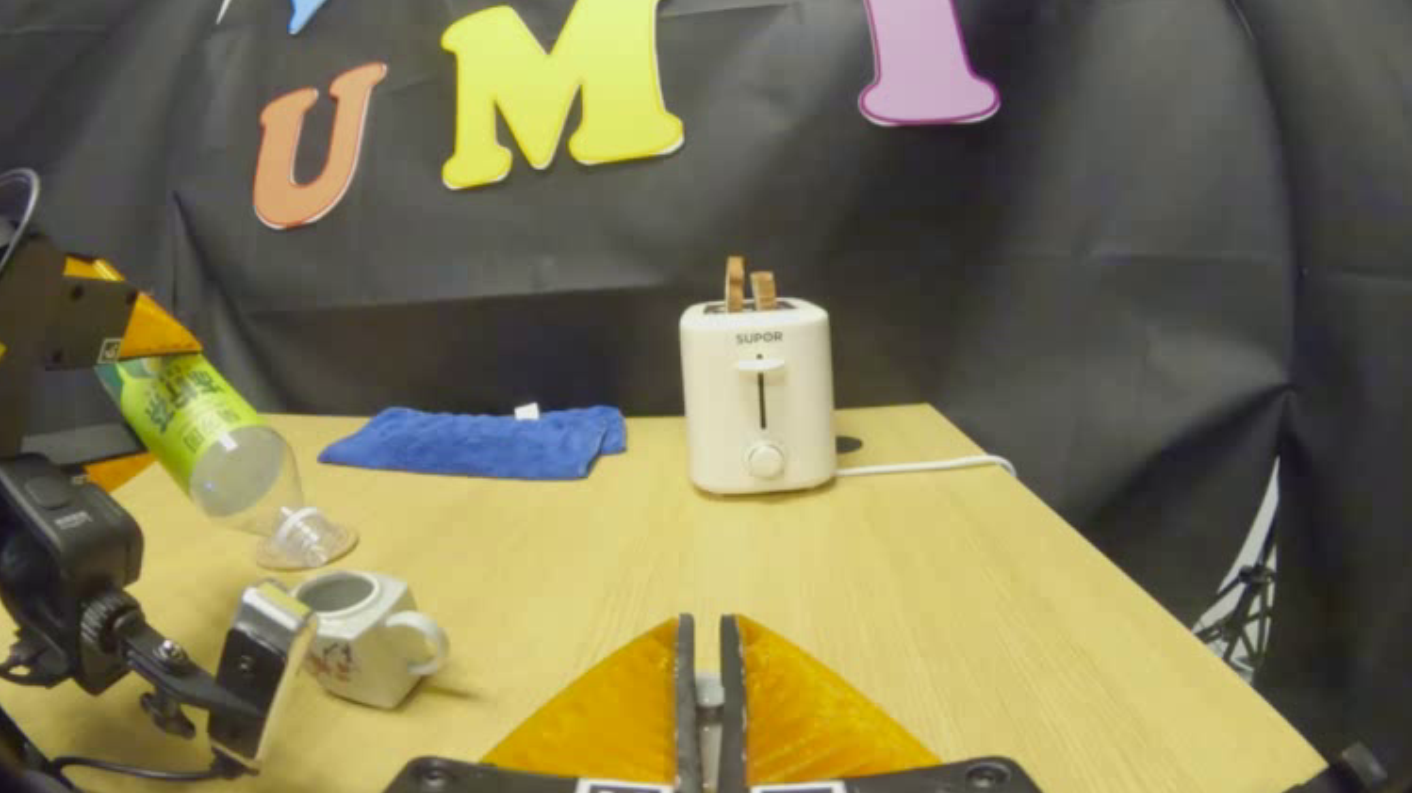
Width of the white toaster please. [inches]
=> 4.8 inches
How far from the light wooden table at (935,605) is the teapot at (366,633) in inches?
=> 11.4 inches
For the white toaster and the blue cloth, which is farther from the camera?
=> the blue cloth
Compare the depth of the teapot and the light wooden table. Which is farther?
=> the light wooden table
